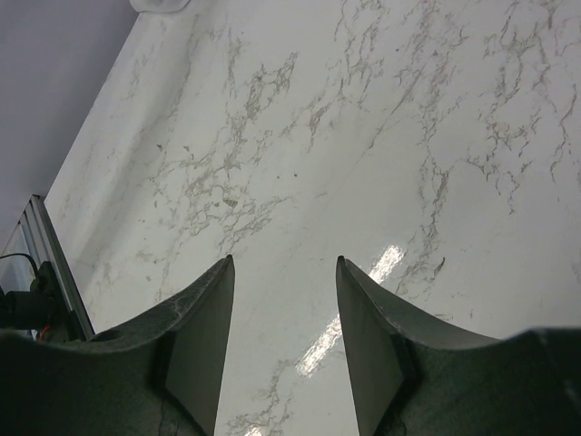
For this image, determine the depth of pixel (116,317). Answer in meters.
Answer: Around 0.502 meters.
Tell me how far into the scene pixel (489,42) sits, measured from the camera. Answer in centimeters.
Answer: Maybe 28.1 centimeters.
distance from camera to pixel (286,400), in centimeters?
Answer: It's about 32.0 centimeters away.
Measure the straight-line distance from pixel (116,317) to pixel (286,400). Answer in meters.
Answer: Roughly 0.304 meters.
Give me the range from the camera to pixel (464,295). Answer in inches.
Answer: Pixel (464,295) sits about 10.0 inches away.
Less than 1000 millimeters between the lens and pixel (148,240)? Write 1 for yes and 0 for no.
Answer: 1
